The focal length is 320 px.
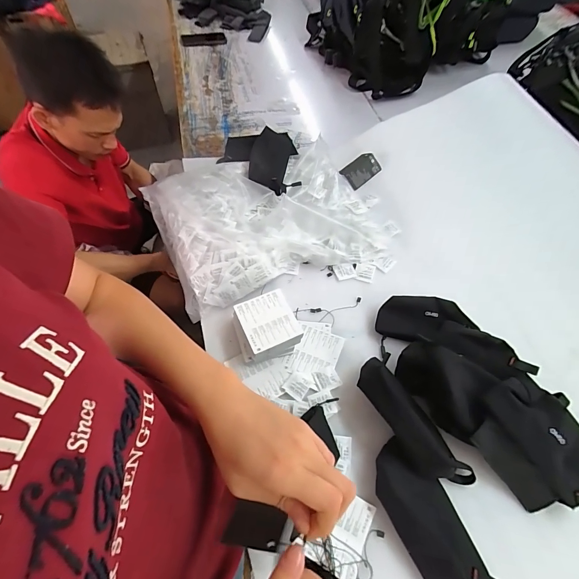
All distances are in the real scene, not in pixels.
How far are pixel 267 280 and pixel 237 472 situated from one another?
423 millimetres

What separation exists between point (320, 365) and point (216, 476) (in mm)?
302

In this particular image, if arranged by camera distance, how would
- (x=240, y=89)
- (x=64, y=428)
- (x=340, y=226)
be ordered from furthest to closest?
(x=240, y=89)
(x=340, y=226)
(x=64, y=428)

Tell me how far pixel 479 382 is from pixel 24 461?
547 millimetres

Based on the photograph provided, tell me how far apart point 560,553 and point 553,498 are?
0.253 ft

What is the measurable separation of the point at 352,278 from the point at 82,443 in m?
0.58

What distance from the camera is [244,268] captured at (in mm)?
614

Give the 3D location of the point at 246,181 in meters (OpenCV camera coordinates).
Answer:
(-0.097, -0.245, 0.736)

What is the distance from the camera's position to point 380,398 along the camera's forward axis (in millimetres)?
489

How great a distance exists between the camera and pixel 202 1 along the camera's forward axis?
140.5 centimetres

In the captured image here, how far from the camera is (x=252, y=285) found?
62.5 centimetres

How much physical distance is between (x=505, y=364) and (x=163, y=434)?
0.53m

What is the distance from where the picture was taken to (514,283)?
1.15m

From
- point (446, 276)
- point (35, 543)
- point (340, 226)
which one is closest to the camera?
point (35, 543)

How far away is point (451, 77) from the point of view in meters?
1.32

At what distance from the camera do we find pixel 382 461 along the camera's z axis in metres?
0.46

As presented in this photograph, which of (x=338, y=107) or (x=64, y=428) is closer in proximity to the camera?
(x=64, y=428)

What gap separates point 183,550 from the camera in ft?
0.80

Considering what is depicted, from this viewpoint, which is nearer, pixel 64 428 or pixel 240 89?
pixel 64 428

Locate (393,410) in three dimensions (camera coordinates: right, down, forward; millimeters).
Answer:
(153, 177, 476)

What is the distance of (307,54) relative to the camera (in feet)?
4.12

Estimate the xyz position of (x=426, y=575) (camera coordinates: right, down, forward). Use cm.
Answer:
(17.9, 37.6, 42.5)
